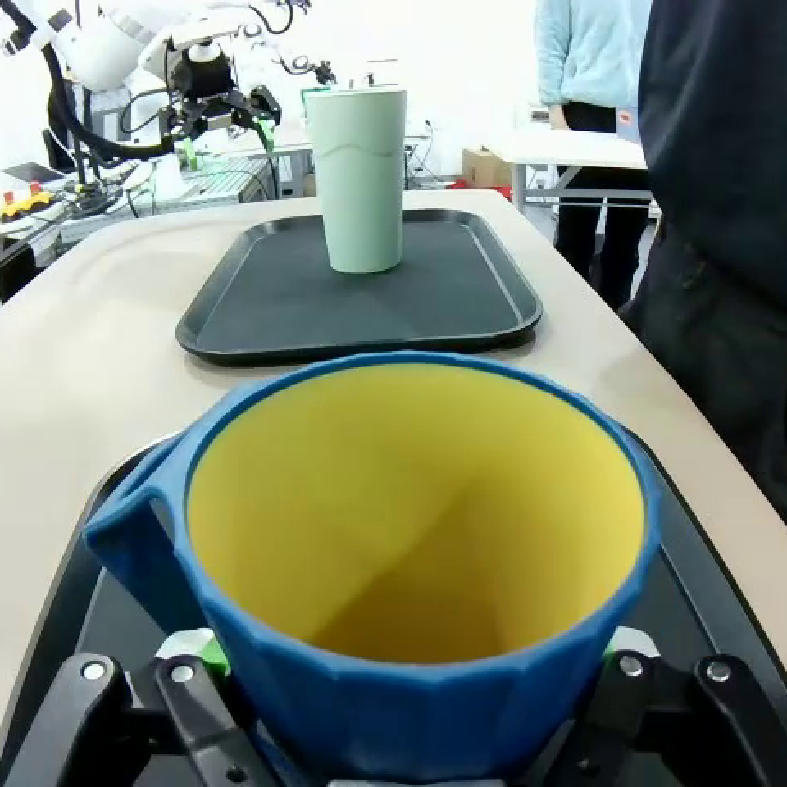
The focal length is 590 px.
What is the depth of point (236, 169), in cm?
196.3
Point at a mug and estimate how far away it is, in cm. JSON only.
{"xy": [413, 541], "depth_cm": 13.7}
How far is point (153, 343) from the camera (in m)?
0.422
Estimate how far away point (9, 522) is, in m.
0.256
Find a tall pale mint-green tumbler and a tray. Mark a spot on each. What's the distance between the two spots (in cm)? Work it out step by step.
Tall pale mint-green tumbler: pixel (354, 127), depth ≈ 43.8 cm
Tray: pixel (271, 304), depth ≈ 46.2 cm
Offset in the image plane ≈ 15.6 cm
Depth offset = 46.2 − 43.8 = 2.4 cm
Straight-line distance = √(offset in the image plane² + depth offset²) = √(15.6² + 2.4²) = 15.8 cm
